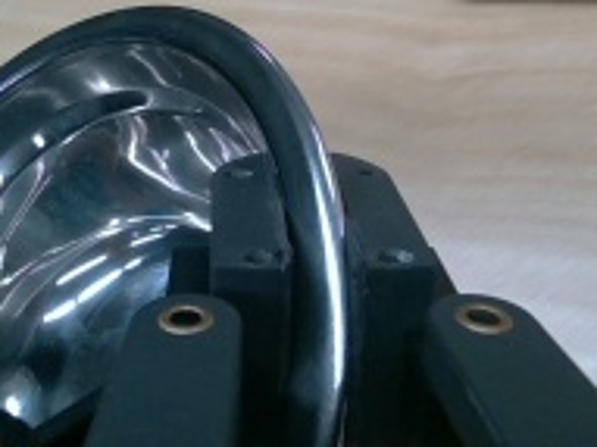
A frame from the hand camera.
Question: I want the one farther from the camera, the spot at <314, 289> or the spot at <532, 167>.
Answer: The spot at <532, 167>.

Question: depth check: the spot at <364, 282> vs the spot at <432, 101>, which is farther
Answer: The spot at <432, 101>.

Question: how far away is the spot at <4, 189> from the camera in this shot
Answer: 17.3 centimeters.

